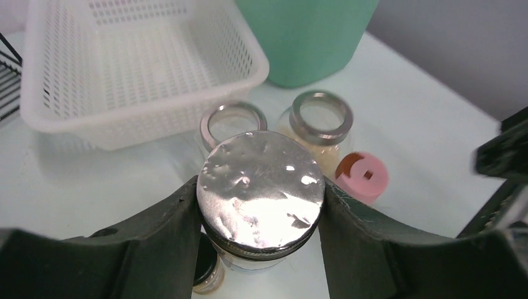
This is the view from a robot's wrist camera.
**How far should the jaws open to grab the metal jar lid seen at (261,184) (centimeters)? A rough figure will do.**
~5 cm.

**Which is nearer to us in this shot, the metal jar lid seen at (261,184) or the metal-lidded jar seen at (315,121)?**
The metal jar lid.

